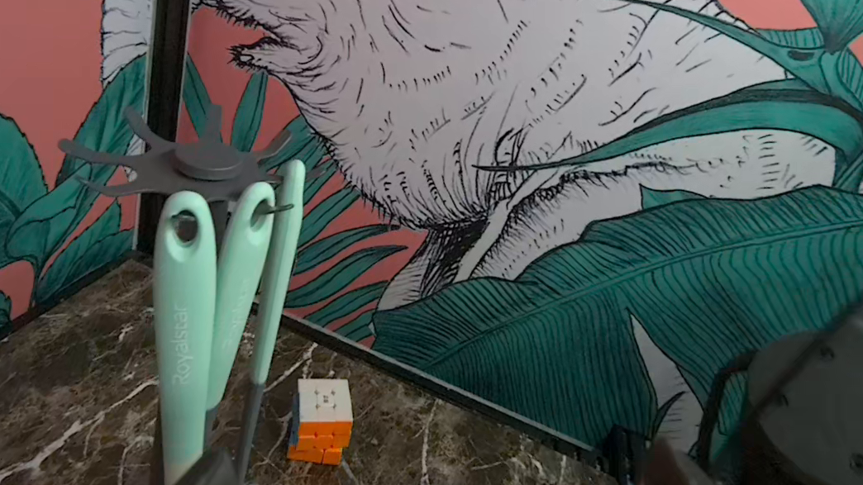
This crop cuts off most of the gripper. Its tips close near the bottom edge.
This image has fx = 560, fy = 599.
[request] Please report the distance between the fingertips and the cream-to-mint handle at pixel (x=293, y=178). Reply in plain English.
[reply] From the end effector fingertips to the cream-to-mint handle at pixel (x=293, y=178) it is 16.4 cm.
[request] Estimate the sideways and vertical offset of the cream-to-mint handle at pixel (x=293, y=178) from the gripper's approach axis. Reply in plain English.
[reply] The in-plane displacement from the gripper axis to the cream-to-mint handle at pixel (x=293, y=178) amounts to 6.2 cm left and 2.7 cm down.
